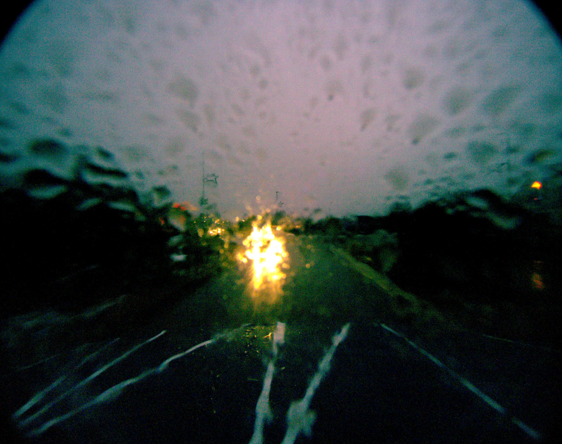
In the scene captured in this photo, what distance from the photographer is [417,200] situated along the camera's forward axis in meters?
4.29

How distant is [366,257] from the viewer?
7938 mm

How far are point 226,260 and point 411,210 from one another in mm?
6925

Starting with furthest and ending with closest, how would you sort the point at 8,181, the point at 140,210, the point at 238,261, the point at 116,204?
the point at 140,210, the point at 116,204, the point at 8,181, the point at 238,261

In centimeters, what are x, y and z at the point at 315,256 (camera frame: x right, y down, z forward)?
(162, 158, 958)

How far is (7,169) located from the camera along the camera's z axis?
9841mm

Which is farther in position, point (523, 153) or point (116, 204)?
point (116, 204)

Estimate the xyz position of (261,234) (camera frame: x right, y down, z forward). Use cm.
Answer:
(-171, 89, 1649)

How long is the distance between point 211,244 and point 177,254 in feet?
7.14

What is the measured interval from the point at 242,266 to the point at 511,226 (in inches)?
839

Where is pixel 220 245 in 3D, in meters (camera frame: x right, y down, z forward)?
(-4.40, 1.55, 14.04)

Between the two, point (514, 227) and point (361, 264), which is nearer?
point (361, 264)

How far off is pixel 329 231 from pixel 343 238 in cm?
285

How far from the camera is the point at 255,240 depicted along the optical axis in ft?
54.4

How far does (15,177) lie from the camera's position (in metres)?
10.3

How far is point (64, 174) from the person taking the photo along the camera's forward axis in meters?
12.1

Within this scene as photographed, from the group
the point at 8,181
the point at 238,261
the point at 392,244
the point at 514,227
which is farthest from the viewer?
the point at 514,227

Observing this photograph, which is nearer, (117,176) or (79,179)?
(79,179)

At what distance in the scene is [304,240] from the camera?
21918 mm

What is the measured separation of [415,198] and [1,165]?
59.4 ft

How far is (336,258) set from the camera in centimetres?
896

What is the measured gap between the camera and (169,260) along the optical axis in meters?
8.97

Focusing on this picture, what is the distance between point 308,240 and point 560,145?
17118 millimetres
